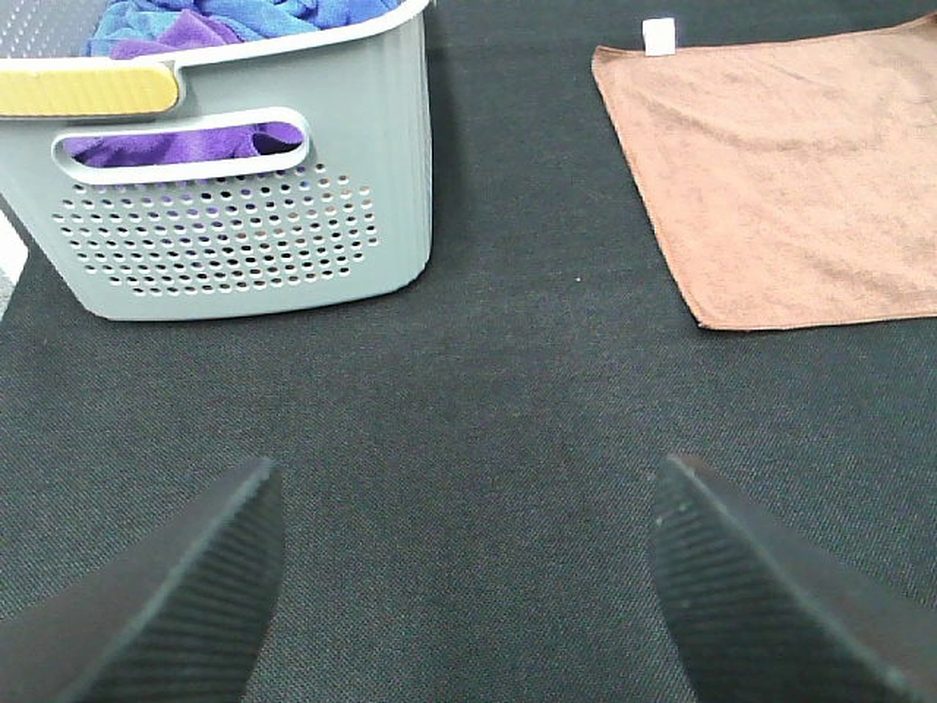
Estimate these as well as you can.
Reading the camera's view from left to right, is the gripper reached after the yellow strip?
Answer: yes
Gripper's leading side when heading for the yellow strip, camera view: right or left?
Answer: left
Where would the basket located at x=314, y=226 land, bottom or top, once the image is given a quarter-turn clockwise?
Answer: top
